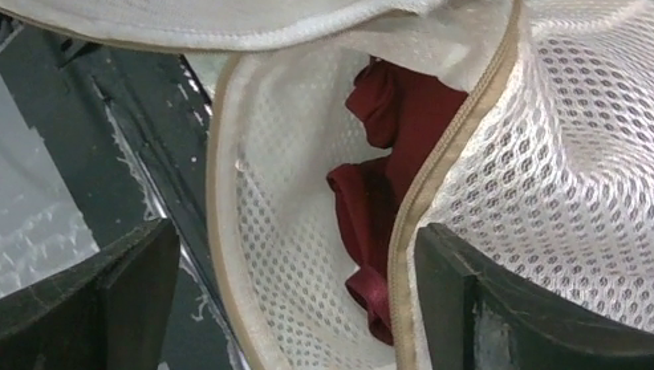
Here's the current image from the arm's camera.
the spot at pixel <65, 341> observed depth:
8 centimetres.
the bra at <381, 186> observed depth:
26 centimetres.
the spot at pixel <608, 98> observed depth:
19 centimetres.
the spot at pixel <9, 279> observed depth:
40 centimetres.
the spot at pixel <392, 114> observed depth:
26 centimetres.
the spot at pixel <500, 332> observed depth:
8 centimetres.
